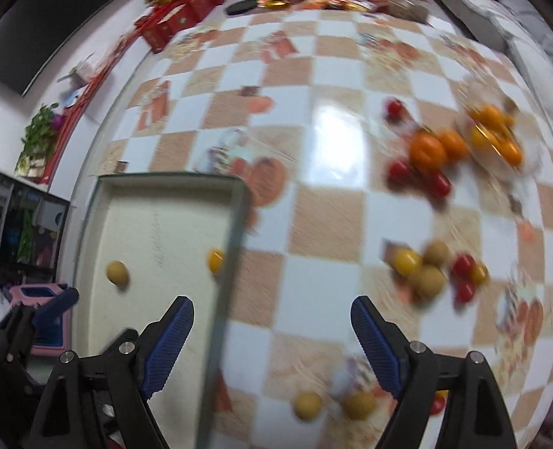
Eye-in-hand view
Tell me the distance from the viewpoint to the spot at column 139, row 287. 21.1 cm
What's the z-distance of the spot at column 346, row 202 from the camera? 19.5 cm
How far is the spot at column 122, row 295 away from the spot at column 346, row 202? 25.5 cm
Report the depth difference of the spot at column 304, row 129 with respect to the spot at column 352, row 386. 7.0 cm
